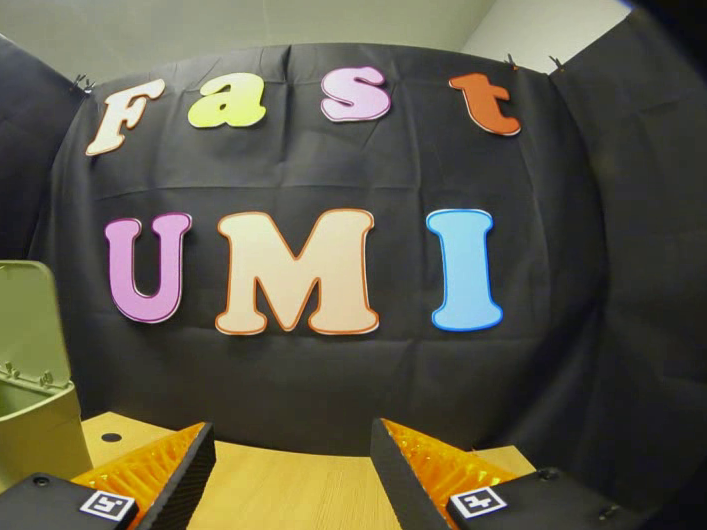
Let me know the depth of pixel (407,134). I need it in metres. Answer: 0.770
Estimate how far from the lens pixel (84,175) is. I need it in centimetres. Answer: 73.1
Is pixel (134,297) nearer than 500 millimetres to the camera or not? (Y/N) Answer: N
